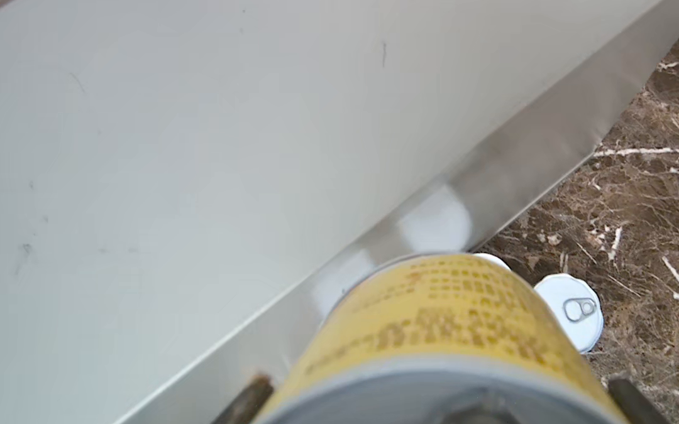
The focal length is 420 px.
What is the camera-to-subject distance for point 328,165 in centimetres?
18.4

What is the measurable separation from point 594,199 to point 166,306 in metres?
0.458

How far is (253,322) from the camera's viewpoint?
0.182 metres

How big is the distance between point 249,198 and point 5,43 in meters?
0.160

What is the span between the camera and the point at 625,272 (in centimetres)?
43.2

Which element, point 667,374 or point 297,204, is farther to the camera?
point 667,374

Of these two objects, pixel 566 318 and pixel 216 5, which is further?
pixel 566 318

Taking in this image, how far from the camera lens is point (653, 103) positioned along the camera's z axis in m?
0.454

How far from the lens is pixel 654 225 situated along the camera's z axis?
43.1cm

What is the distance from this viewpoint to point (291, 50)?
20.2 centimetres

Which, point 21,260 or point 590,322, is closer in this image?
point 21,260

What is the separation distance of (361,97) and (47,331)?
15.2cm

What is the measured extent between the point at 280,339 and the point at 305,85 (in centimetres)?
11.1

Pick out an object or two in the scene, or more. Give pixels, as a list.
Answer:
- yellow can (444,313)

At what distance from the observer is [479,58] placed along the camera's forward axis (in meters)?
0.172

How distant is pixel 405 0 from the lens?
7.43 inches

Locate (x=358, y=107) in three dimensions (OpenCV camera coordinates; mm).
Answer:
(9, -43, 185)

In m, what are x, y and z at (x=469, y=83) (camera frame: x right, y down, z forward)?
(0.056, -0.052, 0.171)
